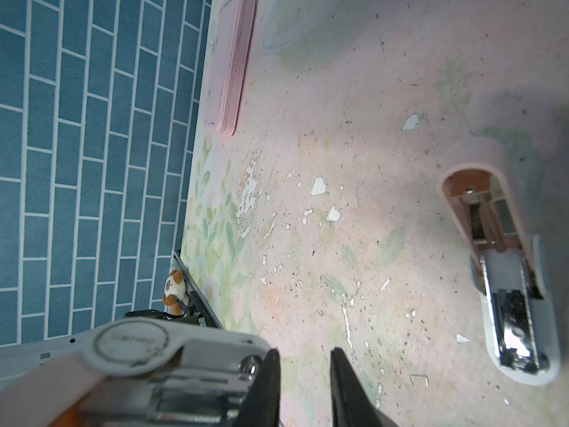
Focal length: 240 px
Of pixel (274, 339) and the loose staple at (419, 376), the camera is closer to the loose staple at (419, 376).
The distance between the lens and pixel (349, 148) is 217 millimetres.
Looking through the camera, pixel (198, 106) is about 671 millimetres away.
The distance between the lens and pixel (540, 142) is 114 millimetres.
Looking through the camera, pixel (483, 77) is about 137 millimetres away.
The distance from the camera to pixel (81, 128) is 555 millimetres.
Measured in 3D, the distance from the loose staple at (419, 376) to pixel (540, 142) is 146 millimetres.
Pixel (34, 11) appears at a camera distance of 491 millimetres.
